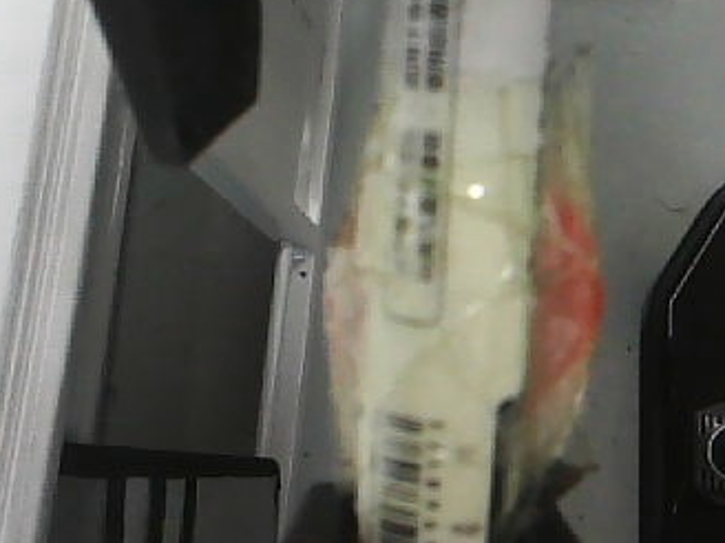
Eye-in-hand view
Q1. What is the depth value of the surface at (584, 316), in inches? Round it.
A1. About 4in from the camera.

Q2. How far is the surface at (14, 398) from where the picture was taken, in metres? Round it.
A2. I'd say 0.29m.

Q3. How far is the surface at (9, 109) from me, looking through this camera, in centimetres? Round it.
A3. 30cm.

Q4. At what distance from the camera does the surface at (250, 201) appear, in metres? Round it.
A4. The depth is 0.60m.

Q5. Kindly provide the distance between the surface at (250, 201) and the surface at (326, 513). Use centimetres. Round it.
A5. The distance is about 51cm.

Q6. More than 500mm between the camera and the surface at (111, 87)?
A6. No.

